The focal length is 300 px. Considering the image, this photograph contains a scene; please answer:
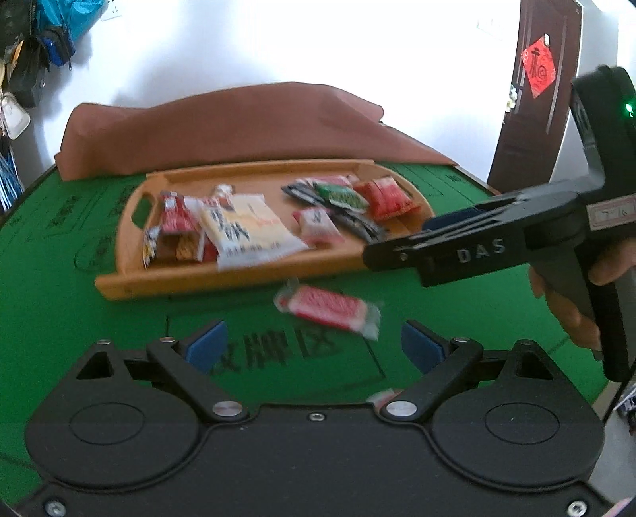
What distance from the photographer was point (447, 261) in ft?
0.39

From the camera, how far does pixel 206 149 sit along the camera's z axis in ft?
1.59

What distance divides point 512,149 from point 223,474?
194.0 cm

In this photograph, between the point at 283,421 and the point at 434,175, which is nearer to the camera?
the point at 283,421

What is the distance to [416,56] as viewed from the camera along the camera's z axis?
924 millimetres

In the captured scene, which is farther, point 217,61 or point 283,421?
point 217,61

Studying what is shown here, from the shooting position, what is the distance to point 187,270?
0.23 metres

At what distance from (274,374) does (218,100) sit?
510mm

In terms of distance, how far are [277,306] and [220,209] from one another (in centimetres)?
11.0

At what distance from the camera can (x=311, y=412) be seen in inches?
2.38

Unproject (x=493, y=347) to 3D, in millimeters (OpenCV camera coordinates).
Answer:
(160, 86, 224)

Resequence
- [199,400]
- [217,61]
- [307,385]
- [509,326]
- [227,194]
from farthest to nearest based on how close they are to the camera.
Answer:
[217,61] → [227,194] → [509,326] → [307,385] → [199,400]

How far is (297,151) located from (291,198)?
173 millimetres

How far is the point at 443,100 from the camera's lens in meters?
1.06

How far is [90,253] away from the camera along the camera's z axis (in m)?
0.28

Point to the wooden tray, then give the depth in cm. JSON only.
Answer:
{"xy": [222, 278], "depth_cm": 24.7}

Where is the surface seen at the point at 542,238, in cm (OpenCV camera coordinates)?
(9.2, -0.5, 9.5)

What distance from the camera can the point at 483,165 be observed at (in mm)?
1328
